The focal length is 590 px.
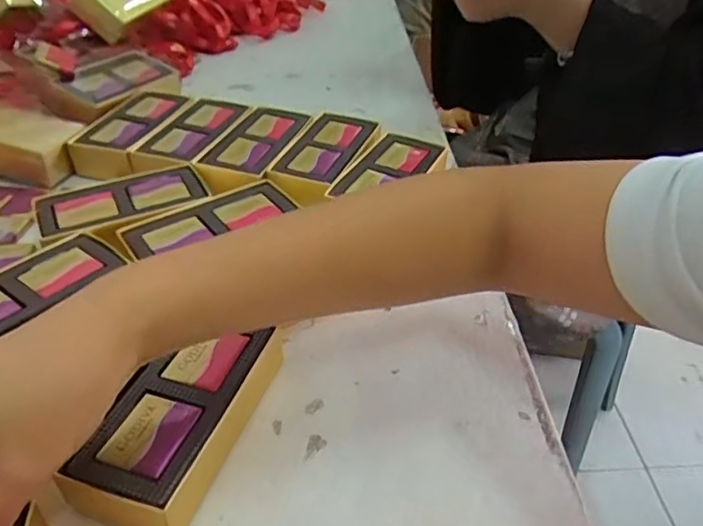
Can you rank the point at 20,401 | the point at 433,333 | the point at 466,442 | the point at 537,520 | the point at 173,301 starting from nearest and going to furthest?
1. the point at 20,401
2. the point at 173,301
3. the point at 537,520
4. the point at 466,442
5. the point at 433,333

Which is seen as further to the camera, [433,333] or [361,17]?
[361,17]

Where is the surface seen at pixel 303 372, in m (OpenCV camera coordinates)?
(-0.027, 0.062, 0.334)

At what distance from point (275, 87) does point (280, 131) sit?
0.166 metres

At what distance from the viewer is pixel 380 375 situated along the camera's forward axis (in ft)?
1.107

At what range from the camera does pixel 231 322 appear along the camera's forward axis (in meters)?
0.261

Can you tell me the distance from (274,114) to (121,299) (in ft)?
1.103

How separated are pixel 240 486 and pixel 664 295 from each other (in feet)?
0.683

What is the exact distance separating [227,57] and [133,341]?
566mm

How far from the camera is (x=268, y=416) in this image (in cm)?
31.2

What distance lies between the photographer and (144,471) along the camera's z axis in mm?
254

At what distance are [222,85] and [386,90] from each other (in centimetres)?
18.4

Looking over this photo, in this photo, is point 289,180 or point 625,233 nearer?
point 625,233

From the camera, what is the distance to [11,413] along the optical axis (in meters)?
0.205

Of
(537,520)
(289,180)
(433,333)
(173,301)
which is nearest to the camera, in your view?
(173,301)

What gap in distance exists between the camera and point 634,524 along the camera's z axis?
1027 millimetres

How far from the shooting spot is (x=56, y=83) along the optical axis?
0.528 metres

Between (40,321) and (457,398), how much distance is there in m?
0.210

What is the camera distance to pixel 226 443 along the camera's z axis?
0.977 feet

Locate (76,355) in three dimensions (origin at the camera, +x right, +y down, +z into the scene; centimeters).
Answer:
(-10.1, 3.4, 21.7)

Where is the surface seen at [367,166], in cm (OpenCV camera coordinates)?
(1.2, -7.4, 45.6)

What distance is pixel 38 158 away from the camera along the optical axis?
1.561 ft

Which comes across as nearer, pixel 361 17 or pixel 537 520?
pixel 537 520
